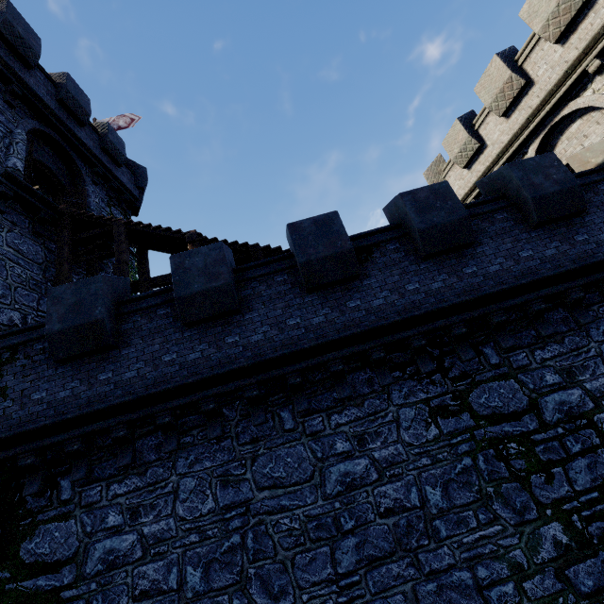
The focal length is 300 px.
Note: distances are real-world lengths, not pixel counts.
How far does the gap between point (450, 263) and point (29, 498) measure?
1095 cm

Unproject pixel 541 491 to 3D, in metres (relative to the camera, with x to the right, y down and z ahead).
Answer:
(4.81, 3.80, 6.07)

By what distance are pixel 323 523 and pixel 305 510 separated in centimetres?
42

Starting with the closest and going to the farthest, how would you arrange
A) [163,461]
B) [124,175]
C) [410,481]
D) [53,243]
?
1. [410,481]
2. [163,461]
3. [53,243]
4. [124,175]

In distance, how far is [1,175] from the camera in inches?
366

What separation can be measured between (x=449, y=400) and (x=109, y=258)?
14580mm

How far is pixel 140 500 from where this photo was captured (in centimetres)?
640

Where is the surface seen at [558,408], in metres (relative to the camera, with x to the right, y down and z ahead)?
(5.61, 2.33, 6.62)

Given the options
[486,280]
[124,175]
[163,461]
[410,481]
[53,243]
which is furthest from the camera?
[124,175]

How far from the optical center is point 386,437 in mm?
6590

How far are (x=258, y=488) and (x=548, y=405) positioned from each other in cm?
658

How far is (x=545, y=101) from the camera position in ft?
35.2

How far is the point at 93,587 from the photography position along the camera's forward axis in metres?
5.89

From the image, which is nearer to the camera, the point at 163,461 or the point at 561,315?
the point at 163,461

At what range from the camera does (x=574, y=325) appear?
7270 mm

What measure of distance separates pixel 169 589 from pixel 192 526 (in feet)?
3.50

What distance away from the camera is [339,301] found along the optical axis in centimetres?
730

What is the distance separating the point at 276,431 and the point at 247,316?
2703mm

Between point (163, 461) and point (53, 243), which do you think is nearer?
point (163, 461)

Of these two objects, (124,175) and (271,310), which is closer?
(271,310)

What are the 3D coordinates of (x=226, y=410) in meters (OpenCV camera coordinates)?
(-1.74, 2.50, 6.98)

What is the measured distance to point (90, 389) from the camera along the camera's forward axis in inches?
269

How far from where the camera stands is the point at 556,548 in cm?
572
